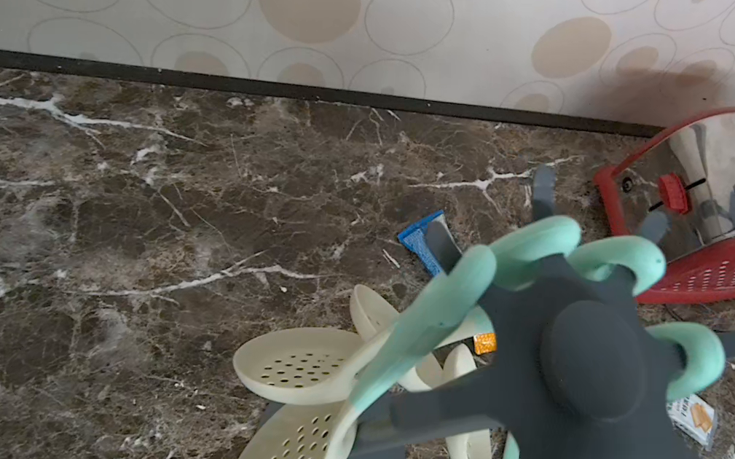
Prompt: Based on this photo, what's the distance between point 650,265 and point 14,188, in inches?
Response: approx. 21.6 inches

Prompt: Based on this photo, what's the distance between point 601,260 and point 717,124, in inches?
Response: approx. 19.7 inches

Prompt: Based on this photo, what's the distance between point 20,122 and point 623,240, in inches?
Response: approx. 22.5 inches

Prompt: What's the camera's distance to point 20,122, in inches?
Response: approx. 20.8 inches

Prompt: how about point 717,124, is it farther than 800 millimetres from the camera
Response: no

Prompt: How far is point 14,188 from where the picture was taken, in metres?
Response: approx. 0.504 metres

